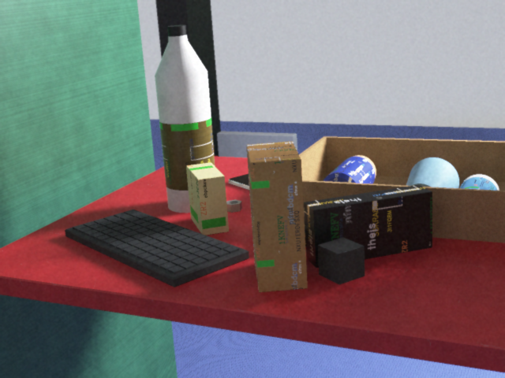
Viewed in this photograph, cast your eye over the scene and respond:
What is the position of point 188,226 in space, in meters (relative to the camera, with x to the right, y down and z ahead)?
(-0.103, 0.061, 1.206)

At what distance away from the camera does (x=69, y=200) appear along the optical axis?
4.799ft

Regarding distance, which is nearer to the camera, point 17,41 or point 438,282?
point 438,282

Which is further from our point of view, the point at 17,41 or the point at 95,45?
the point at 95,45

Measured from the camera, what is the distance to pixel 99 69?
4.995 feet

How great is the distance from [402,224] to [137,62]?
84.1 cm

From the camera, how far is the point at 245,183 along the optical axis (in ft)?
4.571

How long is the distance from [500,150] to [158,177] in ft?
2.163

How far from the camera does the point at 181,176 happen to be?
1.257 meters

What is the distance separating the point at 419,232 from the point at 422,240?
1.3cm

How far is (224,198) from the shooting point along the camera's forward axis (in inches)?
45.34

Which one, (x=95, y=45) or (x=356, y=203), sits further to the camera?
(x=95, y=45)

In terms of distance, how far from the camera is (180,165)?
1.252m

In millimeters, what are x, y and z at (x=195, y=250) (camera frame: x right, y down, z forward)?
(-81, 87, 1054)

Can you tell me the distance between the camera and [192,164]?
4.103ft

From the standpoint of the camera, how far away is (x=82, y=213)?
1309 mm

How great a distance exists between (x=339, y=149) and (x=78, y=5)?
0.579 m
